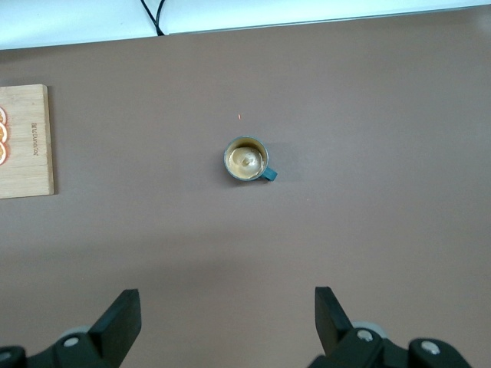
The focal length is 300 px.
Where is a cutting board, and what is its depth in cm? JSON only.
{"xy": [26, 166], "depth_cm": 62.9}
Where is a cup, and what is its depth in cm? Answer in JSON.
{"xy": [246, 157], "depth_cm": 63.5}
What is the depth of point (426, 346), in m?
0.10
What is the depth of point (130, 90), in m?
0.64
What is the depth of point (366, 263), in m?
0.62
